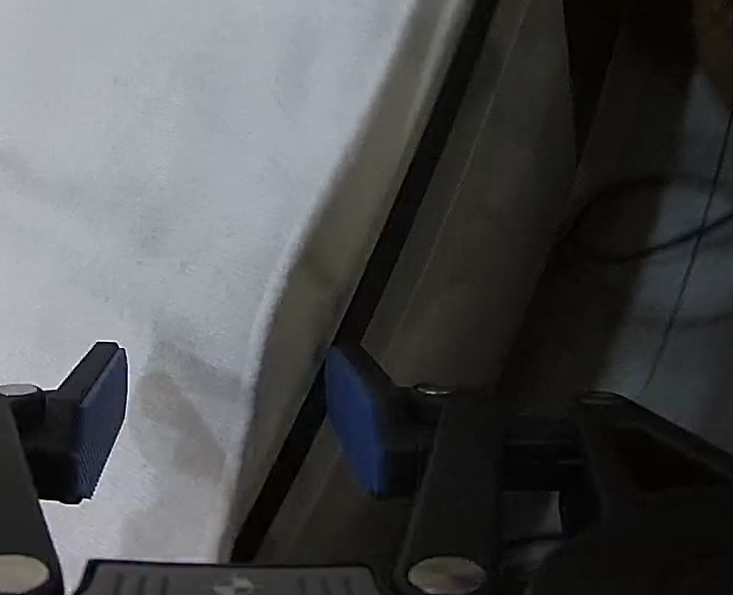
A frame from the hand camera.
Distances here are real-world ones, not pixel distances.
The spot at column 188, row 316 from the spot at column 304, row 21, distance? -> approximately 83 millimetres
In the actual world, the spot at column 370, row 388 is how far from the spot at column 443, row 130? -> approximately 104 millimetres
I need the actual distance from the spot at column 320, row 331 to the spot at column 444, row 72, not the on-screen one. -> approximately 74 millimetres
